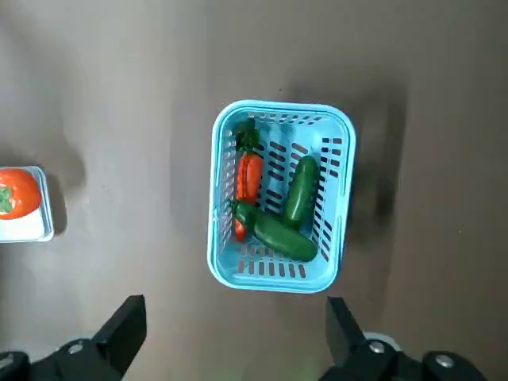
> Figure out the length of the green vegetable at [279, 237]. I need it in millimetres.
Somewhere around 165 mm.
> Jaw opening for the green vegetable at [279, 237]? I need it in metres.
Maybe 0.045 m.
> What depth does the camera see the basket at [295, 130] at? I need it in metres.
It's roughly 0.566 m from the lens.
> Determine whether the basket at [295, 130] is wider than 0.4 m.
No.
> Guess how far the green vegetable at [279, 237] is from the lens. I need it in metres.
Somewhere near 0.526 m.
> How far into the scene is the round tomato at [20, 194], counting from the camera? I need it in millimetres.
506 mm from the camera.
